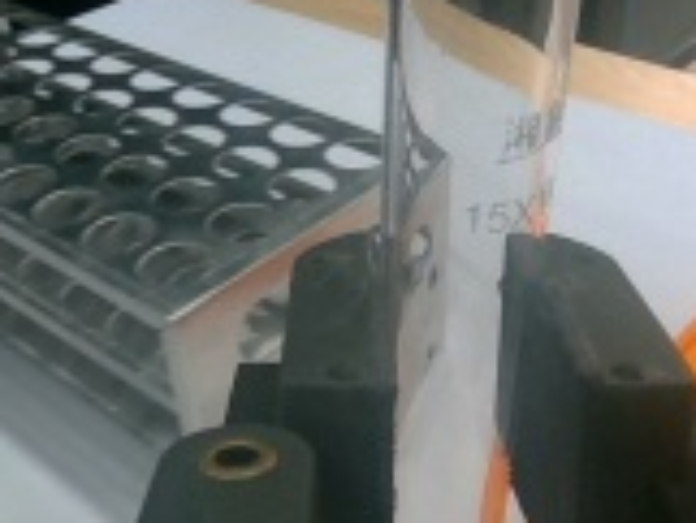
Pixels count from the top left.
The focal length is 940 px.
The Euclidean distance from the surface at (620, 170) to the surface at (317, 131) measures 6.6 inches.
The surface at (157, 330) lies at roughly 9.7 inches from the camera.
The estimated depth of the surface at (317, 131) from the camera is 11.8 inches.
Measured from the camera, the surface at (222, 36) is 22.0 inches away.
The range offset of the surface at (620, 170) beyond the surface at (54, 356) is 4.3 inches.
Looking through the camera, the surface at (45, 136) is about 12.1 inches away.
